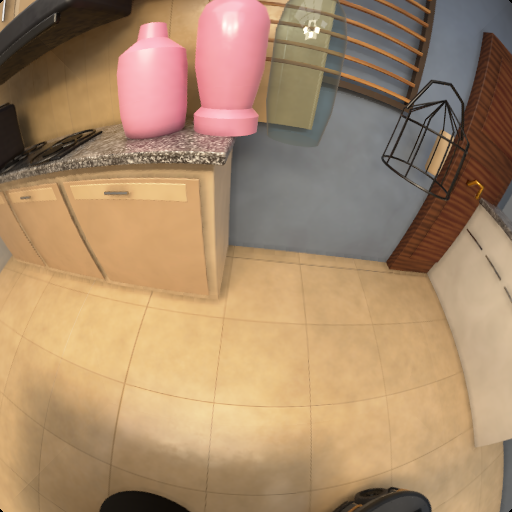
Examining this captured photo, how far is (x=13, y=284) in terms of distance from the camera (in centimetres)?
105.7

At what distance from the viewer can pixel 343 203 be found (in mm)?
1335

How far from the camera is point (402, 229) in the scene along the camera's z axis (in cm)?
144.6

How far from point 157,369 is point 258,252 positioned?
3.527ft

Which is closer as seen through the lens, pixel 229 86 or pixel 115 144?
pixel 229 86

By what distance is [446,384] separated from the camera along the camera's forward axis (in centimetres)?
93.9

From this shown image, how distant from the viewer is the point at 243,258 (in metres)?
1.58

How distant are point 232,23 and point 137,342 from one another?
151.4 cm

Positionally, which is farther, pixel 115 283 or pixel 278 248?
pixel 278 248

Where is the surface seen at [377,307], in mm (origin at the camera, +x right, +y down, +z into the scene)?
(892, 378, 1390)

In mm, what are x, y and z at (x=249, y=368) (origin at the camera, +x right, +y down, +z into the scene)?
(-35, 600, 1050)

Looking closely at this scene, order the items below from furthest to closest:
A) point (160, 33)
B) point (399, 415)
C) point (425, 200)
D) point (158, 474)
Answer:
point (425, 200)
point (399, 415)
point (158, 474)
point (160, 33)

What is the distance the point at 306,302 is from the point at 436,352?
1153 millimetres

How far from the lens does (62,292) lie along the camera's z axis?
1.15 meters

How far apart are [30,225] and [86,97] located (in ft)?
2.89

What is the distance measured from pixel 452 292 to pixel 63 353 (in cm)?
295.4

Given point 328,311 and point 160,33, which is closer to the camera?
point 160,33

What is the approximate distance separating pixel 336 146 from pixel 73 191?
137.2 cm

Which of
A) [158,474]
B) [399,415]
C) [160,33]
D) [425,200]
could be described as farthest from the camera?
[425,200]

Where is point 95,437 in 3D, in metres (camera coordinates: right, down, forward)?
(-0.834, 0.943, 0.613)

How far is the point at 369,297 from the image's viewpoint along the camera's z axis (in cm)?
144.8

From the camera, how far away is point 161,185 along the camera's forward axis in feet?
2.36

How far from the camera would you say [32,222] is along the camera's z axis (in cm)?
83.9
